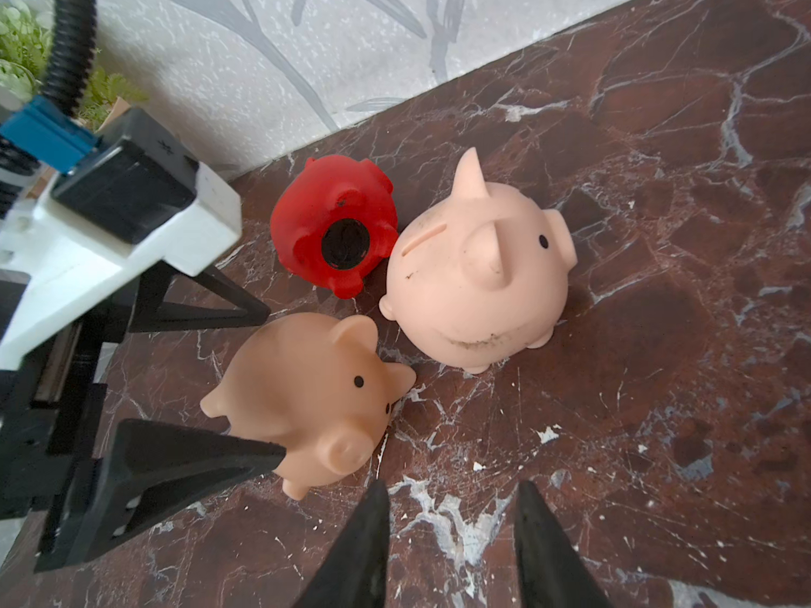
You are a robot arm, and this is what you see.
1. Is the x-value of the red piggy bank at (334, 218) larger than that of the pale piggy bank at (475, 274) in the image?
no
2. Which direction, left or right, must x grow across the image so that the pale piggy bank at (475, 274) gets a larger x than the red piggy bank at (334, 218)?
right
